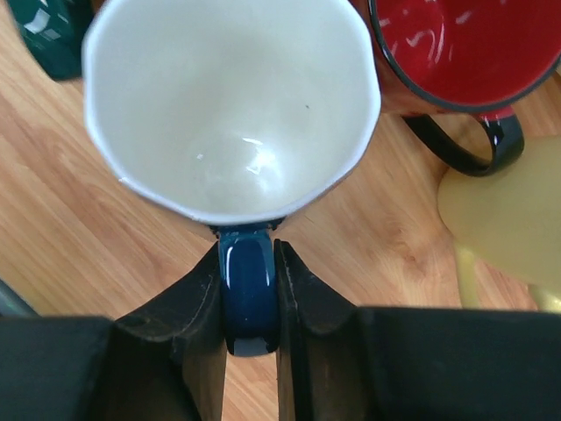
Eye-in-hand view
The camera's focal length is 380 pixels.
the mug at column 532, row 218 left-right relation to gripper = right
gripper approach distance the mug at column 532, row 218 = 0.8 in
